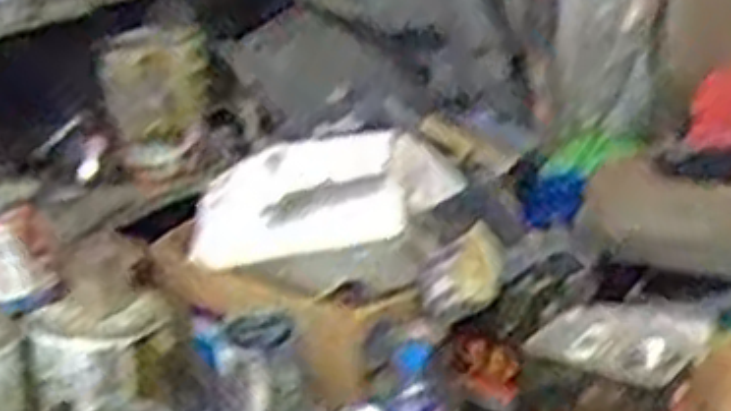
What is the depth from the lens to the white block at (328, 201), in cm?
162.5
